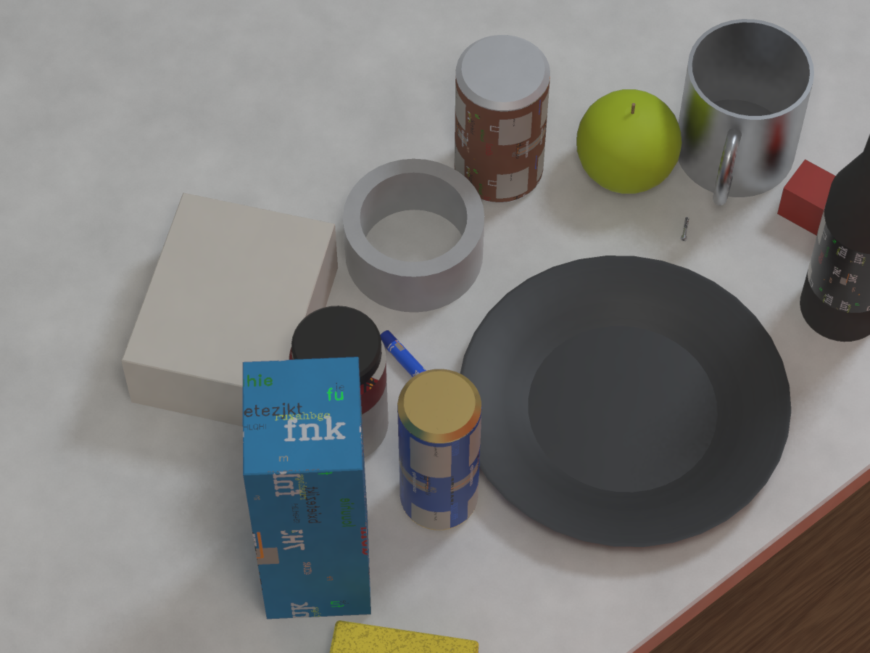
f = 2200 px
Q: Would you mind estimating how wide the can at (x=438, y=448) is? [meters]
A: 0.05 meters
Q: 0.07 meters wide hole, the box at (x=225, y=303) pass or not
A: nope
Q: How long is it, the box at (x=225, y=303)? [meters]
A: 0.15 meters
